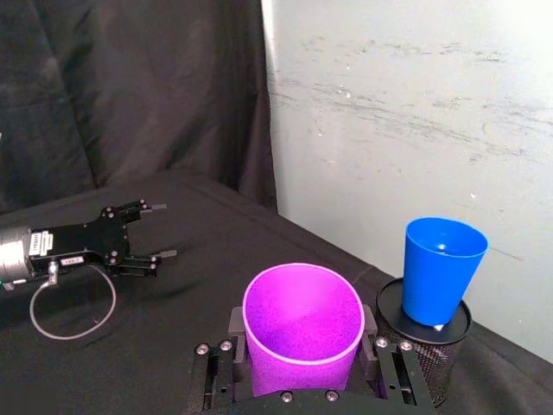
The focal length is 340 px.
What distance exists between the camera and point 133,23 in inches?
28.81

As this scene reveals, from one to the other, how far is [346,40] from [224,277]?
22.62 inches

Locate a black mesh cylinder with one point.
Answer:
[428,345]

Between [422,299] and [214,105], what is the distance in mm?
736

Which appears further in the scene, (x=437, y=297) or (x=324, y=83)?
(x=324, y=83)

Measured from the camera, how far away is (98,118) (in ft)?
2.50

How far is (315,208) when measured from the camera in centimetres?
100.7

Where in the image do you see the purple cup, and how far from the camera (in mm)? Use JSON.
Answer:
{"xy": [301, 325], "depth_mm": 172}

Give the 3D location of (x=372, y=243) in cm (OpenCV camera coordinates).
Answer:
(25.0, 9.1, 87.6)

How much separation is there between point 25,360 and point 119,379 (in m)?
0.12

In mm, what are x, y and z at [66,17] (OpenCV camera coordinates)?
(-414, -377, 668)

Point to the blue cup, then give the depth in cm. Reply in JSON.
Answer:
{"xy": [440, 271], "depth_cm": 26.4}

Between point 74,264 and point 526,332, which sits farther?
point 526,332

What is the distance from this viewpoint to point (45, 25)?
649mm

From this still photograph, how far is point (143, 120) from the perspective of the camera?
31.98 inches

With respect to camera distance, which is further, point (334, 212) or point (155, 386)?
point (334, 212)

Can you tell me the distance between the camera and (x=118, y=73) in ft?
2.47

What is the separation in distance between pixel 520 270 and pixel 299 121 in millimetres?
613

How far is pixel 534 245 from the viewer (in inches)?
22.92

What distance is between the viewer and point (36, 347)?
0.40 metres
